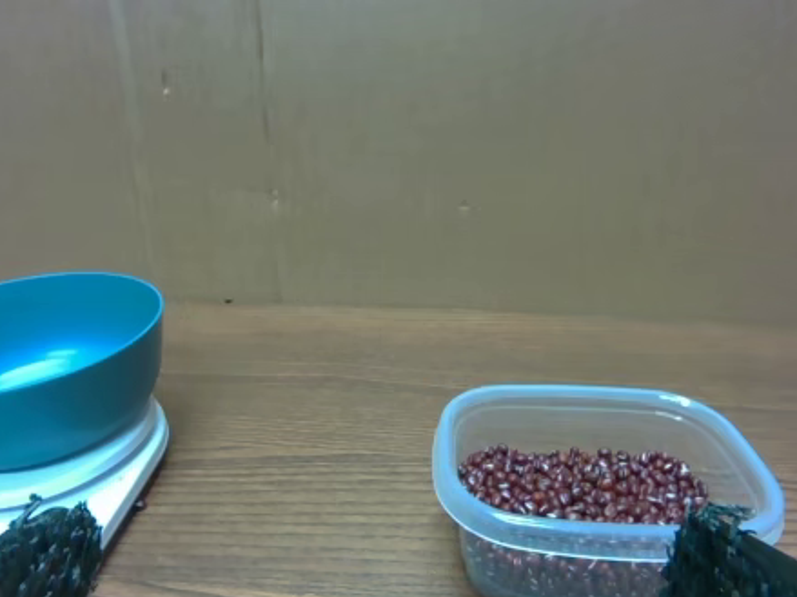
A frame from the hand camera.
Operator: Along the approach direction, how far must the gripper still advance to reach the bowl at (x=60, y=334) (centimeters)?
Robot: 31.5cm.
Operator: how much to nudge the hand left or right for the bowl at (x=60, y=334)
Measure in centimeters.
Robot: Left by 24.3cm.
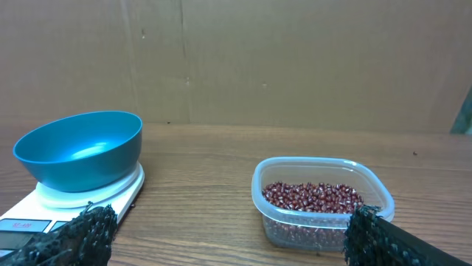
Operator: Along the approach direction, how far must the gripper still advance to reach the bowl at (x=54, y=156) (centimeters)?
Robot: 25.9cm.
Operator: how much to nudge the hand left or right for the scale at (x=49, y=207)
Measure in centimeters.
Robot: Left by 25.0cm.
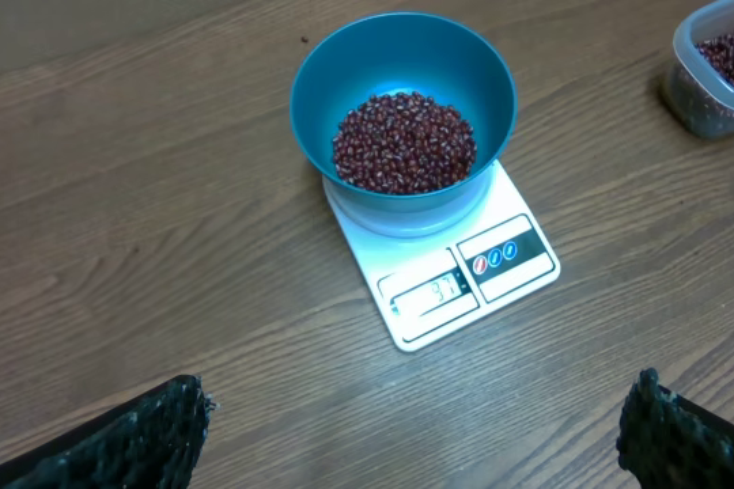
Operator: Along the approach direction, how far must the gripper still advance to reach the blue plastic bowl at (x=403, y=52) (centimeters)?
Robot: 34.1cm.
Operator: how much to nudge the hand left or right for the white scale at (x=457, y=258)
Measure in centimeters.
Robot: Right by 3.0cm.
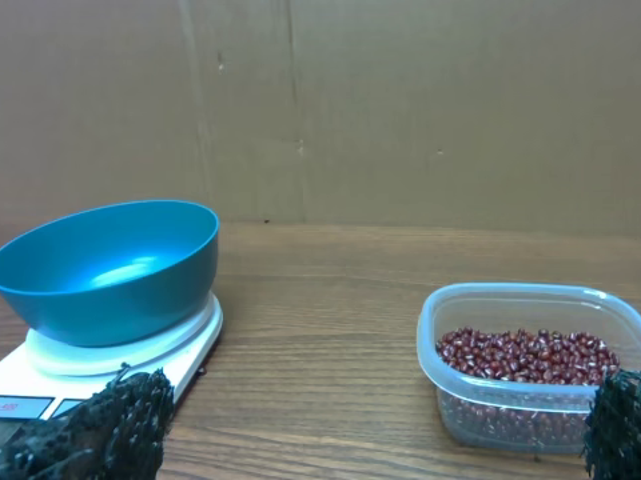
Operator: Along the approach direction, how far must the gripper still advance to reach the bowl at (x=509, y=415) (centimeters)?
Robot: 12.0cm.
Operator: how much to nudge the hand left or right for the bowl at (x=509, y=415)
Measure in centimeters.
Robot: Right by 7.4cm.
